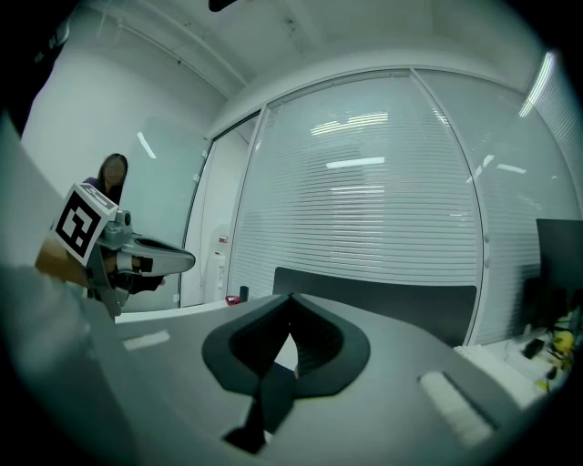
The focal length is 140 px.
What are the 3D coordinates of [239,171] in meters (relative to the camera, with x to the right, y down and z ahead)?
(-0.917, -0.988, 2.291)

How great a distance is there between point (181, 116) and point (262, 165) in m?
1.820

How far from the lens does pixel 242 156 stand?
233.0 cm

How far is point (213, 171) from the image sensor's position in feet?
6.199

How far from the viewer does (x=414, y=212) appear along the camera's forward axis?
0.412 m

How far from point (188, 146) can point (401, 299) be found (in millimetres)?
2207

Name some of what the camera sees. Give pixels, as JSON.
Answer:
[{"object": "mat", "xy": [271, 397]}]

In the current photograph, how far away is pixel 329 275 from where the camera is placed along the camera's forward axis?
20.86 inches

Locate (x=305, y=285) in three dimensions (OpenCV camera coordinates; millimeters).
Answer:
(60, 234, 525)

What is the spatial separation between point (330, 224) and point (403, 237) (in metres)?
0.289

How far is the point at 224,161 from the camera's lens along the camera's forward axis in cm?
203.7

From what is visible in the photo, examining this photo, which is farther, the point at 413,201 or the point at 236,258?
the point at 236,258

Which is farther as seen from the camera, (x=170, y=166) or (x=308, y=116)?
(x=170, y=166)

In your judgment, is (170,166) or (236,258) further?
(170,166)

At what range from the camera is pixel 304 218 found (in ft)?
2.082

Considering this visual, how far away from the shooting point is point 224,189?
2084 millimetres

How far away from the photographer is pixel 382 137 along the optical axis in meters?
0.514

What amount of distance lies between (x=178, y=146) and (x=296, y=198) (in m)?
1.626
